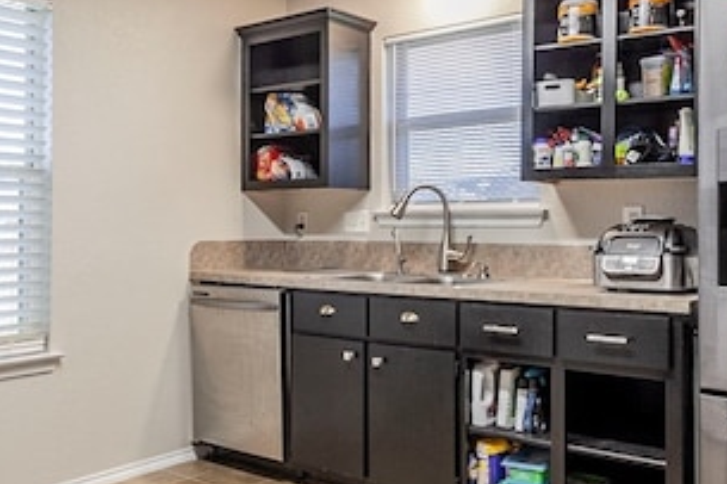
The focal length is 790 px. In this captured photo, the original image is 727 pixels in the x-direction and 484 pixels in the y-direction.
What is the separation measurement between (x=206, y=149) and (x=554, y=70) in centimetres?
185

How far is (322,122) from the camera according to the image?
3.99 m

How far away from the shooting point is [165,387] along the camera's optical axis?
4014 millimetres

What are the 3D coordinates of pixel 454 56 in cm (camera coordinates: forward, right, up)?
(387, 45, 92)

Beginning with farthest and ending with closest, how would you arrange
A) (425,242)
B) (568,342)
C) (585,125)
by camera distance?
(425,242), (585,125), (568,342)

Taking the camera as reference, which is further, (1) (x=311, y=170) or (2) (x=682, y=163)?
(1) (x=311, y=170)

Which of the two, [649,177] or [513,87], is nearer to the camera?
[649,177]

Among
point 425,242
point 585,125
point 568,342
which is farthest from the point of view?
point 425,242

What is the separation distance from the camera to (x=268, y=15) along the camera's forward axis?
4.53 metres

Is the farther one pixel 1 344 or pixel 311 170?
pixel 311 170

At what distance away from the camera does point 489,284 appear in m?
3.12

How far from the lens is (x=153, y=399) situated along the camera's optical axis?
396 centimetres

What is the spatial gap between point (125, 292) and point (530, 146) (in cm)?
200

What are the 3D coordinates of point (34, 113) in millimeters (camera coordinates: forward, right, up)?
(3507, -1408, 559)

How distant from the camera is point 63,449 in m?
3.62

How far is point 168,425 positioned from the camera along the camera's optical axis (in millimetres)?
4030

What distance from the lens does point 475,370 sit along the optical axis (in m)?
3.09

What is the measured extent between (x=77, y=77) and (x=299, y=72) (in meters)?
1.20

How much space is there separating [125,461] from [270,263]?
1.26 meters

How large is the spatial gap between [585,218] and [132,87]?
2.19m

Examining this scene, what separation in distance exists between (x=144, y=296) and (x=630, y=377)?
2302 mm

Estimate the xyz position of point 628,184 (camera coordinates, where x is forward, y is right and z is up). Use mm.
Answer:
(3244, 1108, 240)

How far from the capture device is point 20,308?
3501 mm
